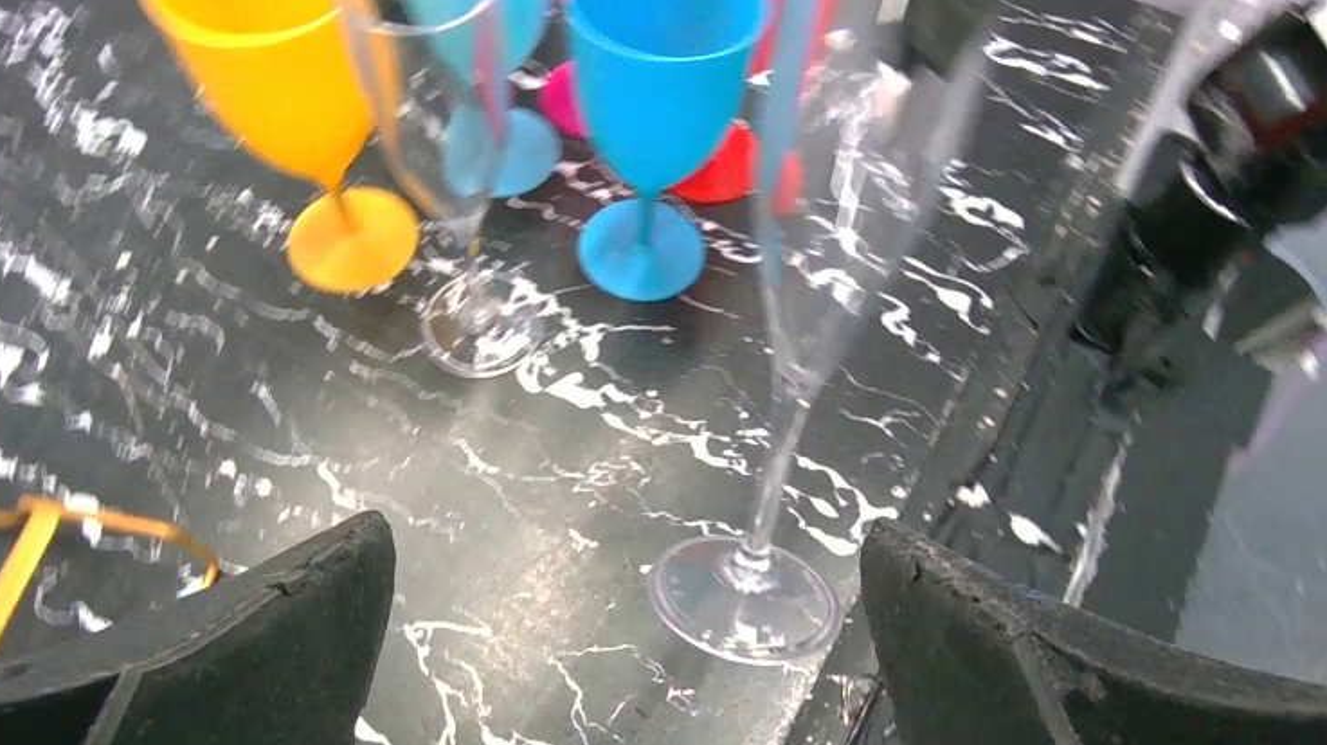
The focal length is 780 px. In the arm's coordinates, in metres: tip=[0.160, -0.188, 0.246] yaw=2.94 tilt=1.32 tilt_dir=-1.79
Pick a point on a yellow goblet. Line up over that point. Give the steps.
Yellow goblet: pixel (256, 45)
Where the gripper would land: (586, 687)
Gap right in the picture ≈ -0.139 m
Gap up in the picture ≈ 0.214 m
Picture right, in the arm's axes = (cos(yaw), sin(yaw)) = (cos(2.94), sin(2.94)) = (-0.980, 0.200)
Picture up, in the arm's axes = (-sin(yaw), cos(yaw)) = (-0.200, -0.980)
Move = gap right × picture right + gap up × picture up = -0.139 × (-0.980, 0.200) + 0.214 × (-0.200, -0.980) = (0.093, -0.238) m
Goal = tip + move = (0.160, -0.188) + (0.093, -0.238) = (0.253, -0.426) m
Distance to move = √(0.093² + (-0.238)²) = 0.256 m
Already lined up (within 0.02 m)? 0.256 ≥ 0.02, so no
